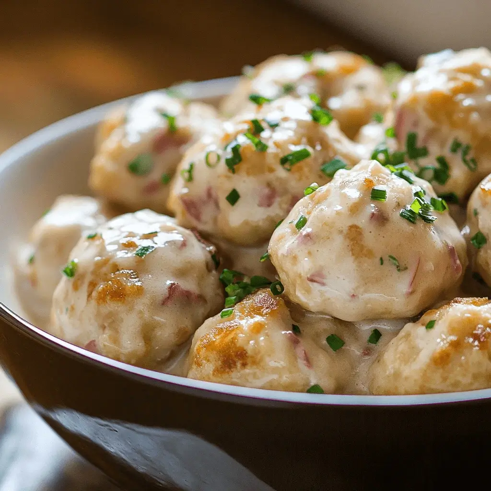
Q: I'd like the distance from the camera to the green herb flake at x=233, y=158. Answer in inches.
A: approximately 10.5 inches
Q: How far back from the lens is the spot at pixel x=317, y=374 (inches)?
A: approximately 9.3 inches
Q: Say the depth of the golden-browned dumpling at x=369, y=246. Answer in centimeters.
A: approximately 23.6 centimeters
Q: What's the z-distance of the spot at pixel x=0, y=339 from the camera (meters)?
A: approximately 0.247 meters
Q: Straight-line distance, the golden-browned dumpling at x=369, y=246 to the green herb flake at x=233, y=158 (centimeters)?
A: approximately 4.9 centimeters
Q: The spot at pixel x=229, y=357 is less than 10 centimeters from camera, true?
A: nope
